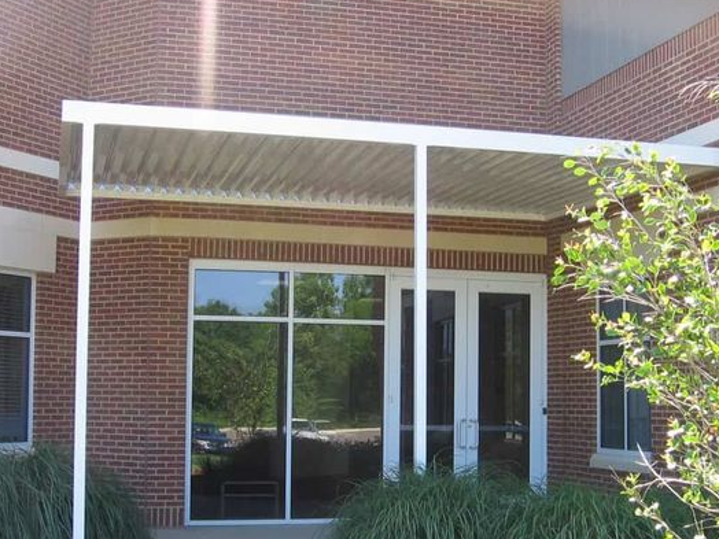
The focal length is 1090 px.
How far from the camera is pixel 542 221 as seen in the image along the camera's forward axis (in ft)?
40.4

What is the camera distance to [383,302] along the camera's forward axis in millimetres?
12019

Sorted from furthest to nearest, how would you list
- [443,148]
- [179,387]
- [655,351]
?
[179,387] > [443,148] > [655,351]

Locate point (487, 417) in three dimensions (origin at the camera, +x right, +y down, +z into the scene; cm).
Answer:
(144, 167, 1218)

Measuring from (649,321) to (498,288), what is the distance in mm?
7729

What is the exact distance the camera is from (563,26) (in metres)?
12.4

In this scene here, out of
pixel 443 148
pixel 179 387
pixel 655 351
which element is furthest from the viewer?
pixel 179 387

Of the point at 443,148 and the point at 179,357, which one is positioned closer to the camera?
the point at 443,148

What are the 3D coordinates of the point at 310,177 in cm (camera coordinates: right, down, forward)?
(-47, -89, 1062)

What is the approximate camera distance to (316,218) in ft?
38.7

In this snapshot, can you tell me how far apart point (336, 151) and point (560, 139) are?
1931mm

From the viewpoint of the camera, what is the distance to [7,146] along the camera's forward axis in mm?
11381

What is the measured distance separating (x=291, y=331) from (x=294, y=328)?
55 mm

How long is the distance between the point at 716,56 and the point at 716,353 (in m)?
5.98

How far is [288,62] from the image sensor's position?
11910mm

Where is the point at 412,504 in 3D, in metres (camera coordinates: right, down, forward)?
(0.38, 1.67, 7.71)

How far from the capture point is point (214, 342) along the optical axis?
11659mm

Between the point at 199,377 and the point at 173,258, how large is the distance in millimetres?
1286

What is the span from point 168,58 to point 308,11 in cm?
160

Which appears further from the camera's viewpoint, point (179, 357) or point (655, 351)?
point (179, 357)

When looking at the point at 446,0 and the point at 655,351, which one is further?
the point at 446,0

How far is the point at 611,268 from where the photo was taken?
451 cm

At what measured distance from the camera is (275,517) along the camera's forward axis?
11573 millimetres
